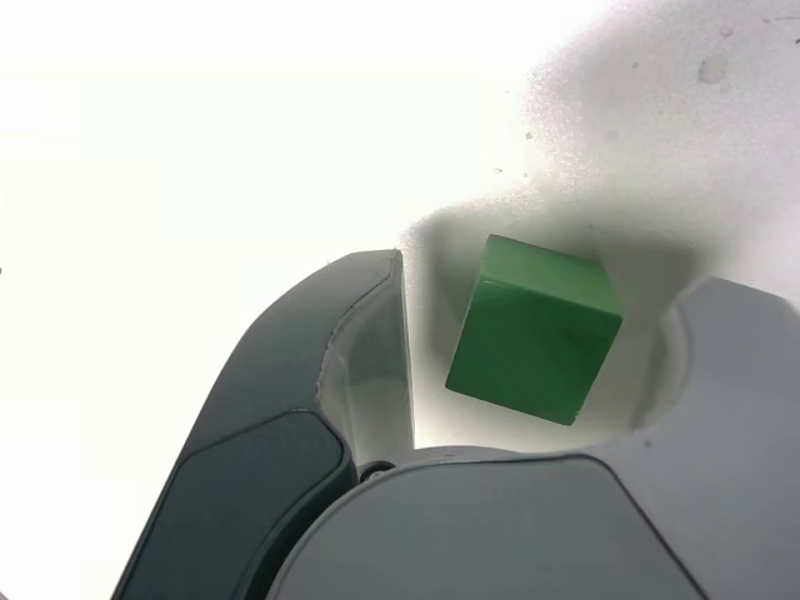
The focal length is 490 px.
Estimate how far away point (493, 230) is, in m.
0.167
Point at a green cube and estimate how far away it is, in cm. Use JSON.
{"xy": [543, 319], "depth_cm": 13.4}
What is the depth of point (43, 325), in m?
0.240
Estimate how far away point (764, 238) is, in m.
0.148
